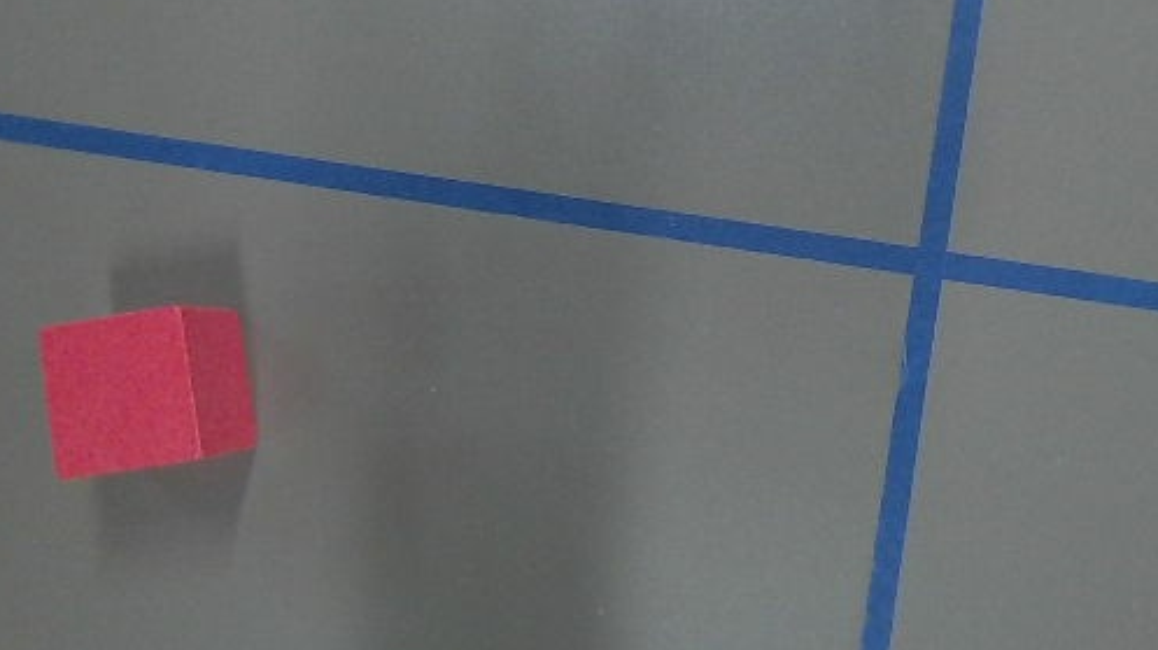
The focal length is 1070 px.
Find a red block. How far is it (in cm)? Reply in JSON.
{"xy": [147, 385], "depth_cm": 34.7}
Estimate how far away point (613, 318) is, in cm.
39.1
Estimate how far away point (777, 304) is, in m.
0.388
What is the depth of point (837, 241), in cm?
38.7
